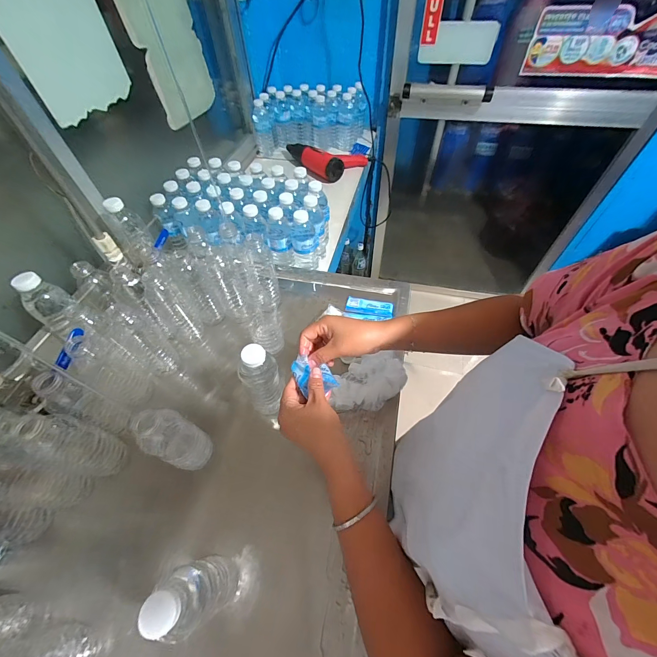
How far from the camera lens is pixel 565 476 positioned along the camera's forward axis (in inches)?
7.18

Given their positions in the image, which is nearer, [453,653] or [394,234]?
[453,653]

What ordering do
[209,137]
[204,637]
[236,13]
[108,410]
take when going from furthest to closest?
[209,137] → [236,13] → [108,410] → [204,637]

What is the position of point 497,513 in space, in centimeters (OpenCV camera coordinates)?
(11.0, 12.0, 19.3)

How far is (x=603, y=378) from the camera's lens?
0.640ft

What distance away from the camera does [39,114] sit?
0.481 metres

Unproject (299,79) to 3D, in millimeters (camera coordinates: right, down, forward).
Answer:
(-107, -902, 1075)

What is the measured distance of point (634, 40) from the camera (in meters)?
0.858

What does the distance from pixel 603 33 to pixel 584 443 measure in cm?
131.7

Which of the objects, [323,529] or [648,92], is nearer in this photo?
[323,529]

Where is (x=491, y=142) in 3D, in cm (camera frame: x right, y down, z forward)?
(104.1, -118.4, 189.1)

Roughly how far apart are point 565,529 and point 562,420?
2.67 inches

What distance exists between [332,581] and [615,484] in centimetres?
37.8

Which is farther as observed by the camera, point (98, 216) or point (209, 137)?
point (209, 137)

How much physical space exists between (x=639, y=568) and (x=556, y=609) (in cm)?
4.9

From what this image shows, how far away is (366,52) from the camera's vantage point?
1.012 meters

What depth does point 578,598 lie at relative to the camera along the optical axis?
151 mm

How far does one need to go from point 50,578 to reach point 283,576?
34.2 cm

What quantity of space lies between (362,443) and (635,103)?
140.2 cm

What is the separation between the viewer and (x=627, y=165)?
1.105 metres

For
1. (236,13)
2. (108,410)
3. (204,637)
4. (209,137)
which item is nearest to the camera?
(204,637)

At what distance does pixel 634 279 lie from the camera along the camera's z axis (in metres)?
0.226

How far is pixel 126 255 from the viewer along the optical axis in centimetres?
61.4
